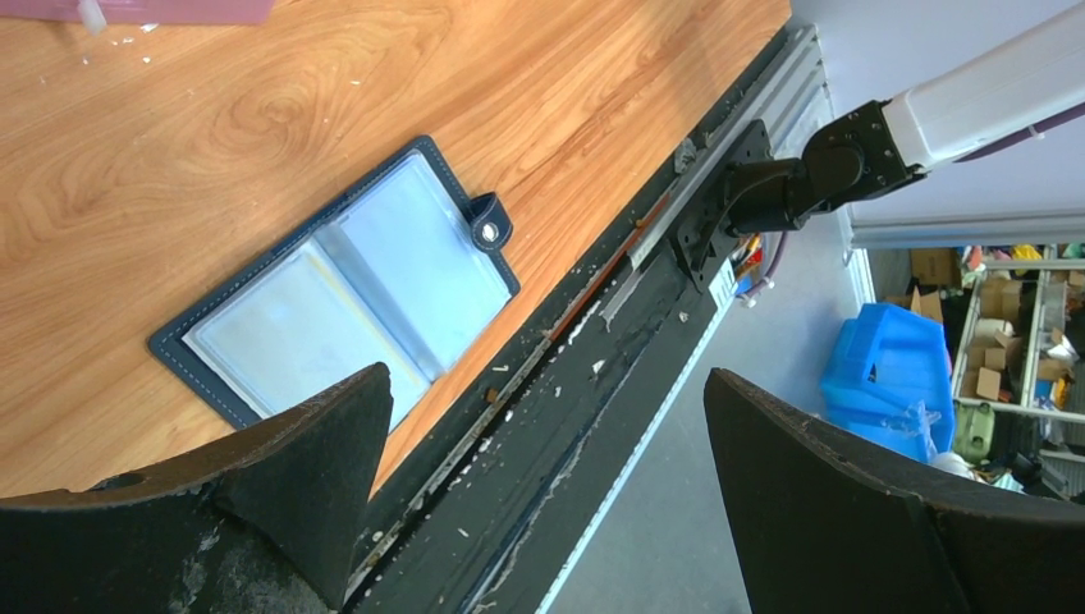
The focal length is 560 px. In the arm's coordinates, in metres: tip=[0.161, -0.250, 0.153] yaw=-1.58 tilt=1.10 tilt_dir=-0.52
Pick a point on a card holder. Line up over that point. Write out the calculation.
Card holder: pixel (385, 282)
Spot straight below the gripper: (335, 347)
Error right in the image ≈ 0.024 m
Error up in the image ≈ 0.030 m
Image right, in the arm's axes = (cos(yaw), sin(yaw)) = (cos(-1.58), sin(-1.58)) = (-0.009, -1.000)
Image up, in the arm's axes = (-sin(yaw), cos(yaw)) = (1.000, -0.009)
Move = error right × image right + error up × image up = 0.024 × (-0.009, -1.000) + 0.030 × (1.000, -0.009) = (0.030, -0.024) m
Goal = tip + move = (0.161, -0.250) + (0.030, -0.024) = (0.191, -0.274) m
Distance to move = √(0.030² + (-0.024)²) = 0.038 m
Already lined up (within 0.02 m)? 0.038 ≥ 0.02, so no
